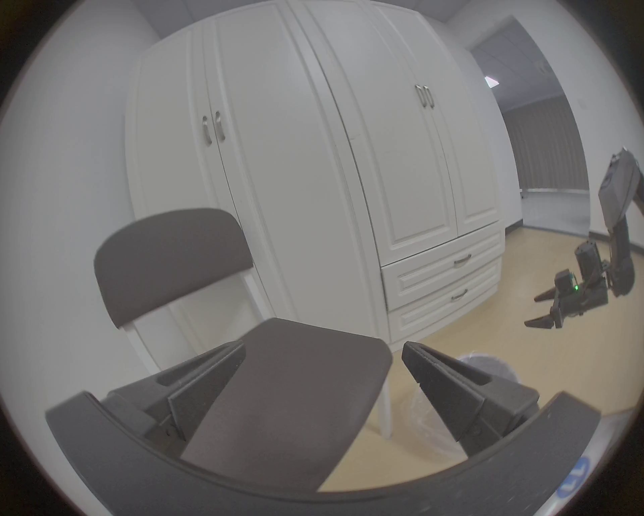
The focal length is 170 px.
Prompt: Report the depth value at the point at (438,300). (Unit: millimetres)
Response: Roughly 679 mm from the viewpoint.

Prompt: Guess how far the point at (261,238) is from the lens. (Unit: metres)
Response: Estimated at 0.518 m.

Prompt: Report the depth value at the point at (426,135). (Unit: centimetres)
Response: Roughly 51.6 cm from the viewpoint.

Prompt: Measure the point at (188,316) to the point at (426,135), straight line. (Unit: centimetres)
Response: Somewhere around 112.3 cm.

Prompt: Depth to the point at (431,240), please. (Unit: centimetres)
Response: About 60.4 cm.

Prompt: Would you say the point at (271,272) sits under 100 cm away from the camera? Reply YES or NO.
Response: YES

